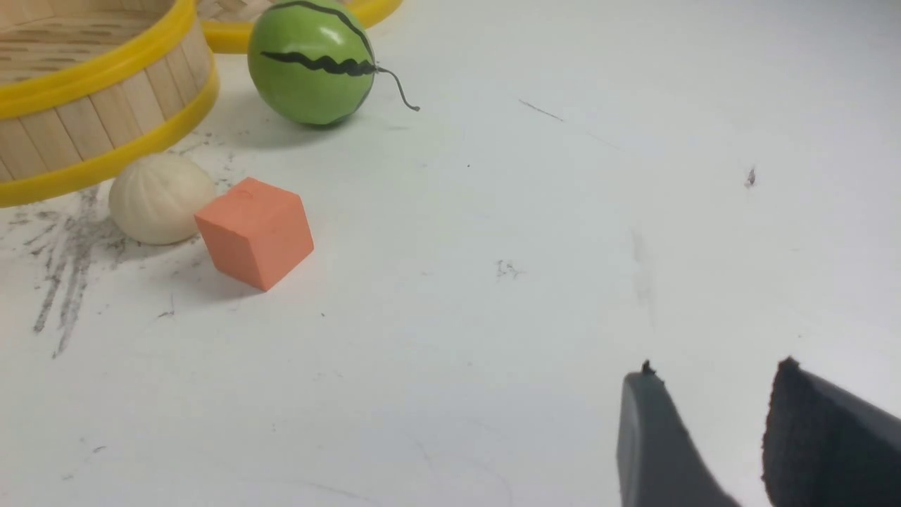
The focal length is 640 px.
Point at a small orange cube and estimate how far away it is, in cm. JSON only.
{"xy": [251, 222], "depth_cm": 29.3}
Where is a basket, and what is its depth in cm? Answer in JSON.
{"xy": [110, 79], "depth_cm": 36.0}
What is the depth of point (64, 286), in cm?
31.9
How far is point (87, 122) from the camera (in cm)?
36.2
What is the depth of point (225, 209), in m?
0.30
